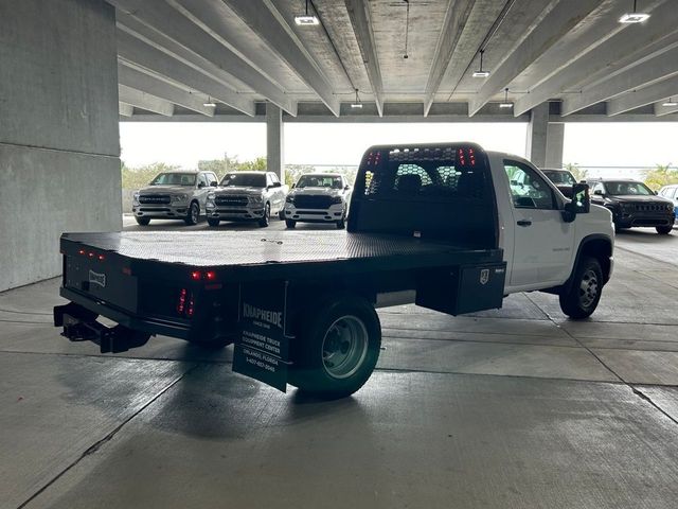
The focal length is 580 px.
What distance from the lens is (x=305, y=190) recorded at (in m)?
18.8

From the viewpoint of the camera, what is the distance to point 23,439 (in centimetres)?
372

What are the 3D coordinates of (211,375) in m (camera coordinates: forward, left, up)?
(5.03, 1.11, -1.05)

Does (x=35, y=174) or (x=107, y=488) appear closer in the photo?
(x=107, y=488)

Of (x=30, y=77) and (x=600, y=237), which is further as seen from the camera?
(x=30, y=77)

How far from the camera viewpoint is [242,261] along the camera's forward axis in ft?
12.3

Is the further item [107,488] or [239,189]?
[239,189]

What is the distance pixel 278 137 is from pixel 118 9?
18.4 m

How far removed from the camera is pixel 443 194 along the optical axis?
5.94 m

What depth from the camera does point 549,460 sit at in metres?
3.59

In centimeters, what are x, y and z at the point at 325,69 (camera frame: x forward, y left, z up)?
(2245, 51, 716)

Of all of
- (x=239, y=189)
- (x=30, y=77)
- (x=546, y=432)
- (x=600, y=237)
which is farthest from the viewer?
(x=239, y=189)

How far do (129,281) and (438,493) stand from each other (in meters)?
2.41

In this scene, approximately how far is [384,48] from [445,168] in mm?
14268

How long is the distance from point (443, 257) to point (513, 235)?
1.58m

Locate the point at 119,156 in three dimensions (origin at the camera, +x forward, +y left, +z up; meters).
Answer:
(11.73, 4.45, 1.98)

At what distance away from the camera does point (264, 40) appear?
1497cm

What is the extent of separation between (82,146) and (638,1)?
40.5 feet

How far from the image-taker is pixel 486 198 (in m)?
5.60

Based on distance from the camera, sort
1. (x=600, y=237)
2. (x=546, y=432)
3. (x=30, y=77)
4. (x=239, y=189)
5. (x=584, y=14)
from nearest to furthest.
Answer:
(x=546, y=432)
(x=600, y=237)
(x=30, y=77)
(x=584, y=14)
(x=239, y=189)

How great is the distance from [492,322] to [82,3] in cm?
895

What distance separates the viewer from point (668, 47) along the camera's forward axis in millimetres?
17625

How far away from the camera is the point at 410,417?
4.21 meters
